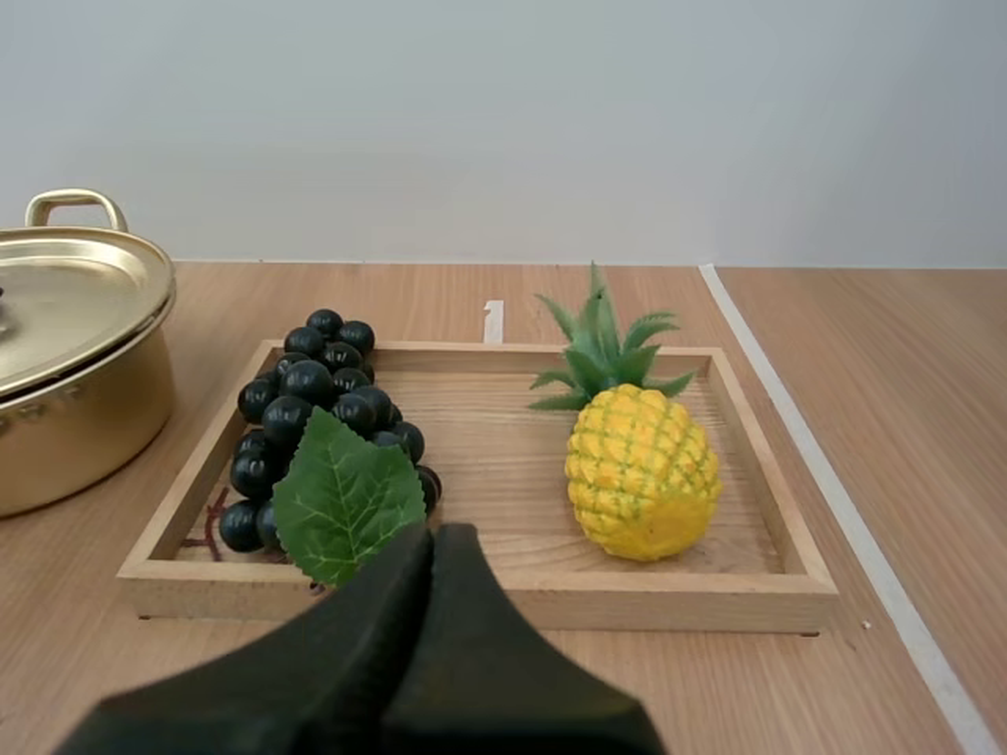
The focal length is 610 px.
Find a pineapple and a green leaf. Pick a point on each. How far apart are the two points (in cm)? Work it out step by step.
Pineapple: pixel (641, 472), depth ≈ 21.2 cm
Green leaf: pixel (348, 494), depth ≈ 21.9 cm
Gap in the image plane ≈ 10.4 cm
Depth gap = 21.9 − 21.2 = 0.7 cm
Distance = √(gap in the image plane² + depth gap²) = √(10.4² + 0.7²) = 10.4 cm
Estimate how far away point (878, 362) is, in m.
0.374
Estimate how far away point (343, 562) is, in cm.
21.3
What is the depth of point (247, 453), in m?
0.239
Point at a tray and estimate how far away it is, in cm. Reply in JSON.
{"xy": [614, 603], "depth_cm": 22.1}
